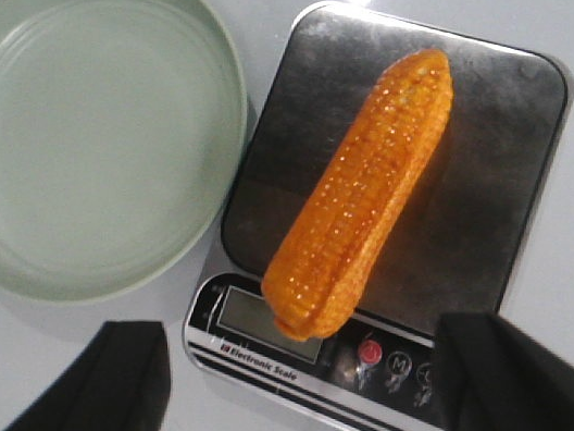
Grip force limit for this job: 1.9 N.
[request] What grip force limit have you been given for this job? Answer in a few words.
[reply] 1.9 N
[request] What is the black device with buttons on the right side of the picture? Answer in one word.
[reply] Scale
[request] Depth to the corn at [362, 207], please. Report lengths in cm. Just the number.
[reply] 21.8
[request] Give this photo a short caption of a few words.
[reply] Orange corn on an electronic scale
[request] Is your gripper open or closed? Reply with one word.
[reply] Open
[request] For this image, determine the depth of pixel [217, 250]. Report lengths in cm. Just the number.
[reply] 28.1
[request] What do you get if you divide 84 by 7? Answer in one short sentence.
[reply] 84 divided by 7 is 12.
